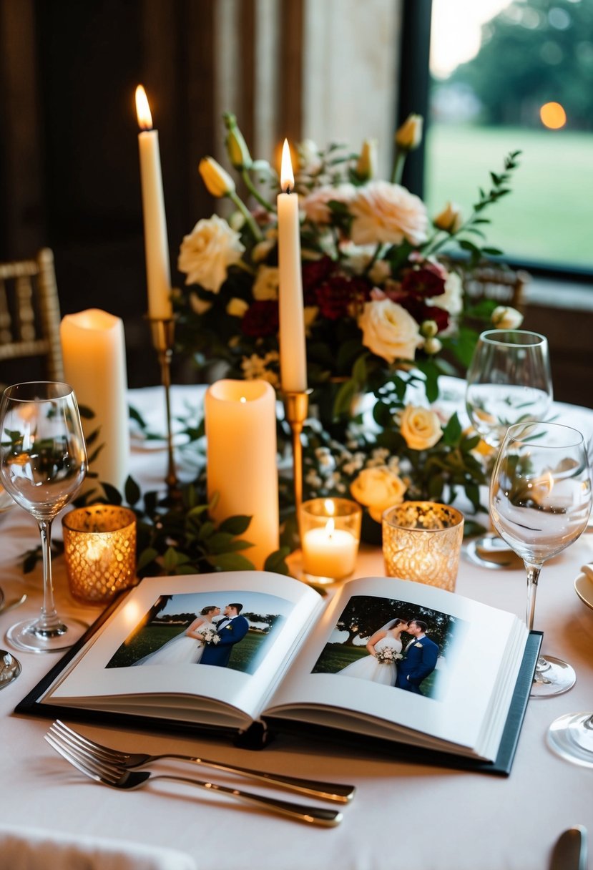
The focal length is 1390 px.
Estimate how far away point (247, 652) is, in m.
0.958
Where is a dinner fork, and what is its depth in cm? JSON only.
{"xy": [248, 773], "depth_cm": 87.8}
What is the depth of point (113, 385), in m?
1.220
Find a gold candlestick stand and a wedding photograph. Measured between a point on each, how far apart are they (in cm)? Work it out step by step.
Gold candlestick stand: pixel (165, 363), depth ≈ 125.0 cm
Wedding photograph: pixel (205, 632), depth ≈ 98.0 cm
Difference in the image plane ≈ 20.9 cm
Depth difference = 125.0 − 98.0 = 27.0 cm
Distance = √(difference in the image plane² + depth difference²) = √(20.9² + 27.0²) = 34.1 cm
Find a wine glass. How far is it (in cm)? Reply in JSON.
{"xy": [541, 511], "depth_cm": 96.7}
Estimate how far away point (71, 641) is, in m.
1.033
